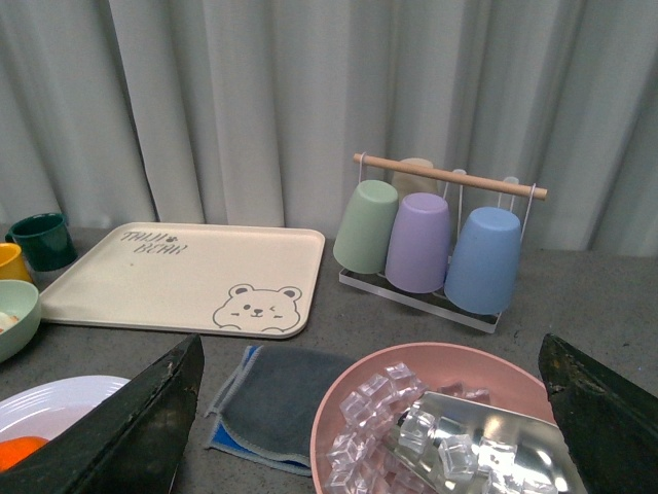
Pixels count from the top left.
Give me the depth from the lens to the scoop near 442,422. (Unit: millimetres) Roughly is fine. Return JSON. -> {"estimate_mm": 313}
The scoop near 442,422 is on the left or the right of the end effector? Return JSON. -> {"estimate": "right"}
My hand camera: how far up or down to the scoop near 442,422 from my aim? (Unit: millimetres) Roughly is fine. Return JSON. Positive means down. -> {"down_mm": 200}
